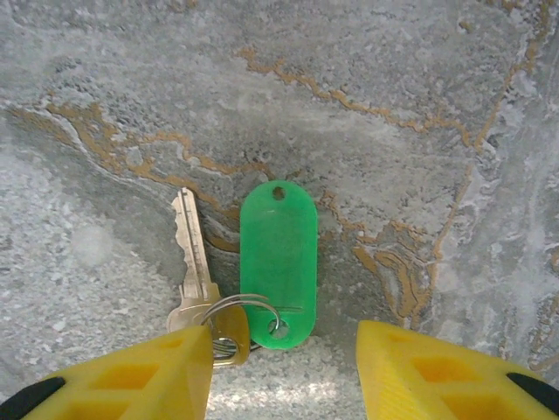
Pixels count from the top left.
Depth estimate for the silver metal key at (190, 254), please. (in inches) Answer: It's roughly 4.0 inches from the lens.
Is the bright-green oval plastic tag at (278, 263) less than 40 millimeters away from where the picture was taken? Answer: no
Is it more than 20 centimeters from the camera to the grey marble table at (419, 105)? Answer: no
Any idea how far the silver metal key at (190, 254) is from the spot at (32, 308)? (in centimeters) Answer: Around 5.0 centimeters.
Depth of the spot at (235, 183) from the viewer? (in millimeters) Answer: The spot at (235, 183) sits about 99 millimeters away.
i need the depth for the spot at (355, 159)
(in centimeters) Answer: Close to 9.9 centimeters.
